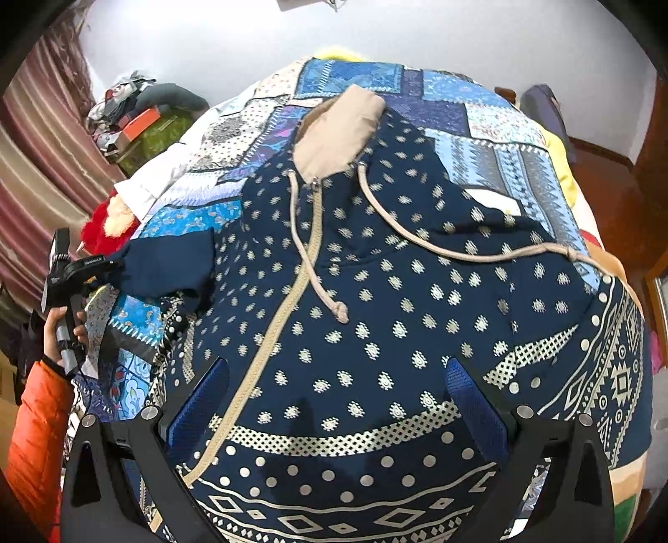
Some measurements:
**I'm trying to tell which is farther from the camera, the spot at (462, 133) or the spot at (459, 273).**
The spot at (462, 133).

**Am I right that the spot at (443, 429) is closer to the camera than the spot at (279, 170), or not?**
Yes.

**What's the depth to the spot at (401, 463)?**
13.2 cm.

**Which is farther away in this picture, the spot at (380, 386) or the spot at (257, 102)?**
The spot at (257, 102).

**Work out how far the spot at (459, 273) is from the spot at (380, 386).**
10.9 cm.

